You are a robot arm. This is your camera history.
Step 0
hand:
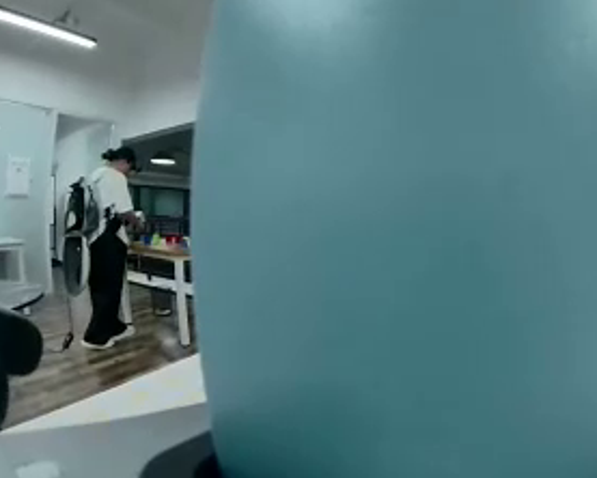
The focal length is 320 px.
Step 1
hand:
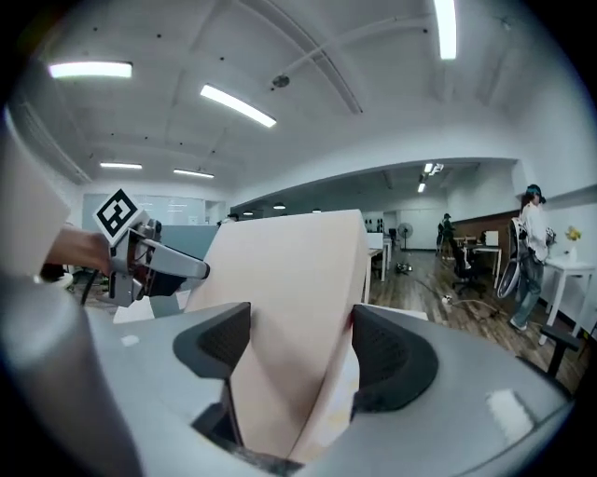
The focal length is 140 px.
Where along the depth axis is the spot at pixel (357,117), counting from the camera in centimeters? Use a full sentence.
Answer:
Along the camera's viewing axis, the spot at pixel (357,117) is 212 centimeters out.
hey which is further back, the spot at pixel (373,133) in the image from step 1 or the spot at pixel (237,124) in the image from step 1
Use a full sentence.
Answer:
Of the spot at pixel (373,133) in the image from step 1 and the spot at pixel (237,124) in the image from step 1, the more distant from the viewpoint is the spot at pixel (237,124) in the image from step 1.
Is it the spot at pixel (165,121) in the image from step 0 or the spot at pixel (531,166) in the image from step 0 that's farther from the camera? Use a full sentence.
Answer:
Comparing how far the spot at pixel (165,121) in the image from step 0 and the spot at pixel (531,166) in the image from step 0 are from the camera, the farther is the spot at pixel (165,121) in the image from step 0.
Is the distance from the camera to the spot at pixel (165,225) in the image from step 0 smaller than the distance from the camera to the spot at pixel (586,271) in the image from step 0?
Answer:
no
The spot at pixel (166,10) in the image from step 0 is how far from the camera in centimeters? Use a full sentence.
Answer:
The spot at pixel (166,10) in the image from step 0 lies at roughly 382 centimeters from the camera.
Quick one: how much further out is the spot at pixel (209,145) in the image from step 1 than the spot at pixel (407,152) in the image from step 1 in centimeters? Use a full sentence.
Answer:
Taking the spot at pixel (407,152) in the image from step 1 as the reference, the spot at pixel (209,145) in the image from step 1 is farther away by 159 centimeters.
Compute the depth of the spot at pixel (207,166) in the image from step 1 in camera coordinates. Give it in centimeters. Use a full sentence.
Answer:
From where the picture was taken, the spot at pixel (207,166) in the image from step 1 is about 422 centimeters away.
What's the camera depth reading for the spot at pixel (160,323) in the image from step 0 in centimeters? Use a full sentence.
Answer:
Relative to the camera, the spot at pixel (160,323) in the image from step 0 sits at a depth of 336 centimeters.
